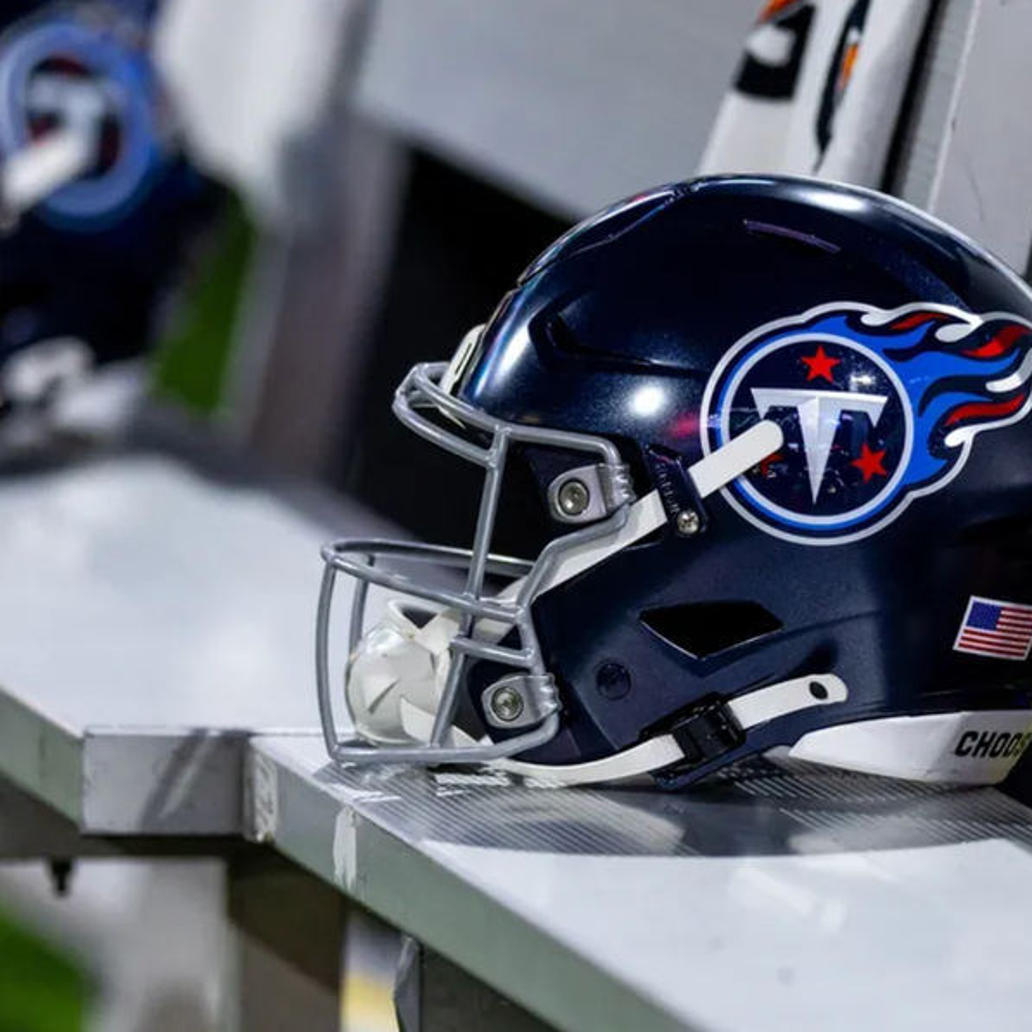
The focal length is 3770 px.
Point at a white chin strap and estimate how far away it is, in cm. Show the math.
Location: (422, 645)
Opposite edges: (350, 707), (782, 445)
Span in pixels = √((782 - 350)² + (707 - 445)²) = 505 px
Real span ≈ 21.1 cm
Distance from the camera = focal length · real span / span in pixels = 3770 · 21.1 / 505 = 157.5 cm
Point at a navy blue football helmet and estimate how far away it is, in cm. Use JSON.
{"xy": [740, 502], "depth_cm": 150.9}
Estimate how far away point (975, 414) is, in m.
1.516
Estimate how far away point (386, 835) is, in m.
1.472
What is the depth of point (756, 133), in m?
1.856
